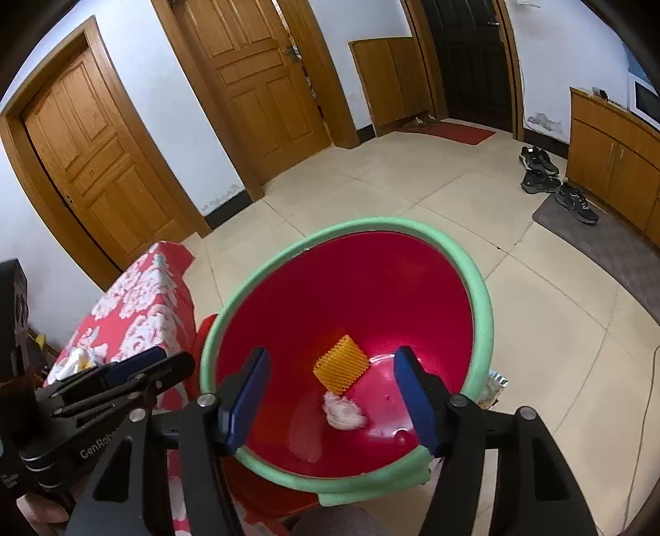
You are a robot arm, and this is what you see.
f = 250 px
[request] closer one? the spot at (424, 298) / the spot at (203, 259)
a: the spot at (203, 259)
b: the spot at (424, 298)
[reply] b
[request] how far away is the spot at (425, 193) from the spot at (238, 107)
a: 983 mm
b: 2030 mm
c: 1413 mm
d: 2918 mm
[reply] c
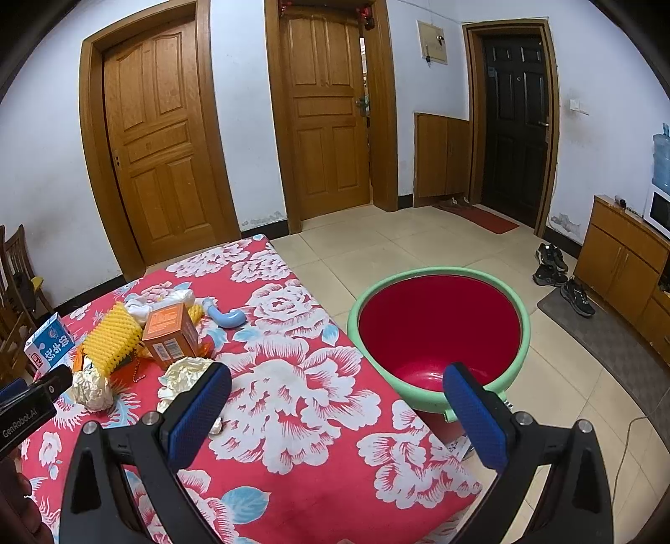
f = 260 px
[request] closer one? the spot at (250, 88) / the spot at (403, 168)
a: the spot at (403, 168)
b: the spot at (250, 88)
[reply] b
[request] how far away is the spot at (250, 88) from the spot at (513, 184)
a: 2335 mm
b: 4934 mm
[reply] a
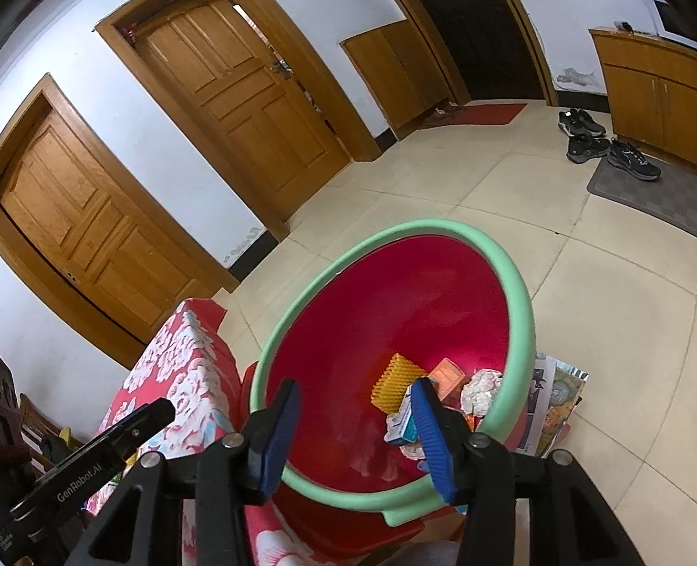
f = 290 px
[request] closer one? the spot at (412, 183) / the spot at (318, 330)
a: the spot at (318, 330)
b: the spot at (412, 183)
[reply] a
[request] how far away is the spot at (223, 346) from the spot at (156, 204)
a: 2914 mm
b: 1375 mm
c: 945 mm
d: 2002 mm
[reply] b
